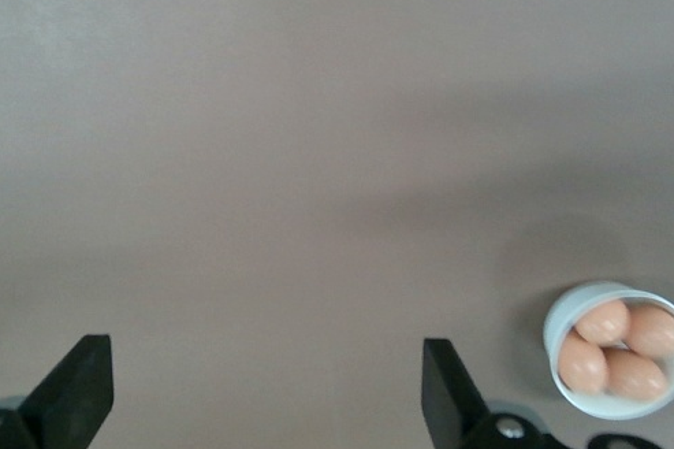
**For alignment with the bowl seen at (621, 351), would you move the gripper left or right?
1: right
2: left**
1

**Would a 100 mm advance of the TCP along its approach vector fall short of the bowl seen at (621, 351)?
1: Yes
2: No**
1

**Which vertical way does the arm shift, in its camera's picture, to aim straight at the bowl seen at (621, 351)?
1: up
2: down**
2

